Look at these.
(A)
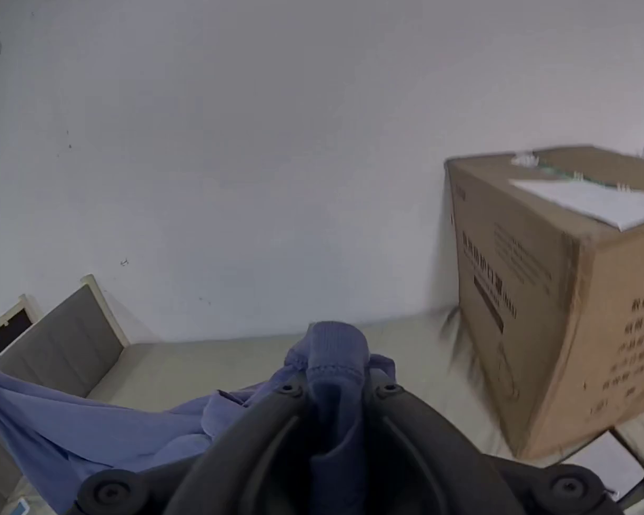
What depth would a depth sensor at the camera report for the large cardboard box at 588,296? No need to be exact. Close to 27 cm.
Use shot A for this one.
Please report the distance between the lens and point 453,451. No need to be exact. Roughly 6 cm.
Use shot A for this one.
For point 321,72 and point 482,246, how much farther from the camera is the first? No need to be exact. by 11 cm
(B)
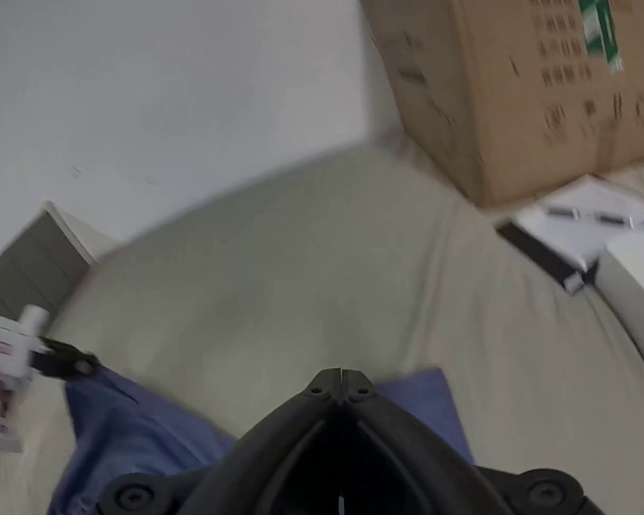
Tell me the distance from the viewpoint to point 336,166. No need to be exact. Looks like 84 cm.
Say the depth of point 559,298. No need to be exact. That's 27 cm.
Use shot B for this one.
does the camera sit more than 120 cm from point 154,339 no
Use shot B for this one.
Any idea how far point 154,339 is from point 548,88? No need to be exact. Just about 81 cm.
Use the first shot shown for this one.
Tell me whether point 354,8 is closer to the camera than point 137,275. yes
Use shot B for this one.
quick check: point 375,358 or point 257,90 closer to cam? Looks like point 375,358.
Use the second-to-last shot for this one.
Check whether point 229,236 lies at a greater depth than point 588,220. yes
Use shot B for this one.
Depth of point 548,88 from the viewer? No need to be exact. The camera is 31 cm from point 548,88.
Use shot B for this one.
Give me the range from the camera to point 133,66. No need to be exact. Point 133,66 sits about 75 cm away.
